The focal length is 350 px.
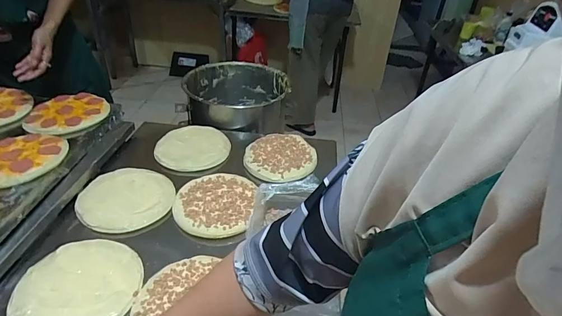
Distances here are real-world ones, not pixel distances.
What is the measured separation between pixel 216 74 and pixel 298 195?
0.705m

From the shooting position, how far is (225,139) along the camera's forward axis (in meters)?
1.007

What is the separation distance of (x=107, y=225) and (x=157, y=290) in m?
0.200

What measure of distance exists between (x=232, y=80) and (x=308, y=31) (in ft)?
2.699

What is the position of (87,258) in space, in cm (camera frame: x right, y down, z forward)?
(-36.1, 18.7, 65.2)

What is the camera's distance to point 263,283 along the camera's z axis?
1.103ft

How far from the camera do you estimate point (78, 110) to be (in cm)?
93.1

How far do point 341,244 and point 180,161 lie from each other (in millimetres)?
707

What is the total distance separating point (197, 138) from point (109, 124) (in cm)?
23.6

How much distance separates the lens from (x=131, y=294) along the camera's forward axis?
61.0 centimetres

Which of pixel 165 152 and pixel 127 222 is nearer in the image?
pixel 127 222

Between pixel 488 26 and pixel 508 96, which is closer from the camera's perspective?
pixel 508 96

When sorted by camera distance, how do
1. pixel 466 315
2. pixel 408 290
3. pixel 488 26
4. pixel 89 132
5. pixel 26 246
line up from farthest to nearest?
pixel 488 26
pixel 89 132
pixel 26 246
pixel 408 290
pixel 466 315

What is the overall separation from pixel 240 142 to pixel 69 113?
460mm

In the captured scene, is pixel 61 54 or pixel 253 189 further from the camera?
pixel 61 54

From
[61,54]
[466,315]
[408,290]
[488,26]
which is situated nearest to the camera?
[466,315]

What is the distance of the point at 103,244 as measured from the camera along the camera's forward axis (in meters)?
0.690

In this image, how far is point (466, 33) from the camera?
81.35 inches

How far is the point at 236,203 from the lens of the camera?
0.803 metres

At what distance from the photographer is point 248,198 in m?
0.817

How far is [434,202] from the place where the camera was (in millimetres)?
215

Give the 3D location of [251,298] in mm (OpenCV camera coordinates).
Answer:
(-29, 138, 344)

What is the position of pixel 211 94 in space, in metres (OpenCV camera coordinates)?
(-0.268, -0.245, 1.351)
